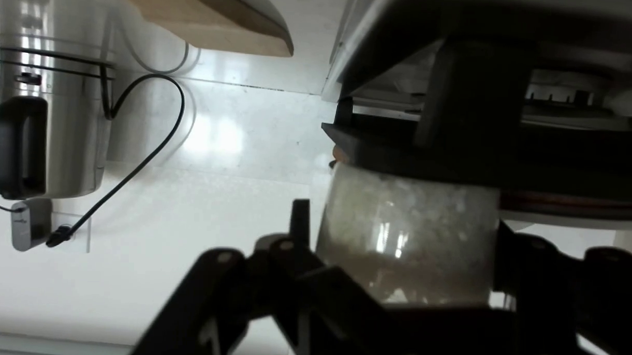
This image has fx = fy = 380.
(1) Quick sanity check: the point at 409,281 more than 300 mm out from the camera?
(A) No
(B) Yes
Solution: A
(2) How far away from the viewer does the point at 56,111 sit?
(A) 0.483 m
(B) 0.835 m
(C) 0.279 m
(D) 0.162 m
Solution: A
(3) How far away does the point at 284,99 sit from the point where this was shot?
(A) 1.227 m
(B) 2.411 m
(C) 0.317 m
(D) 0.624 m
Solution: D
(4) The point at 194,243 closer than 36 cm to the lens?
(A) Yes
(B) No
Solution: B
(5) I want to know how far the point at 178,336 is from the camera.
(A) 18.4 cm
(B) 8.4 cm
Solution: B
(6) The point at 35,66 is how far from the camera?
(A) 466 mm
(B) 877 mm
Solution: A
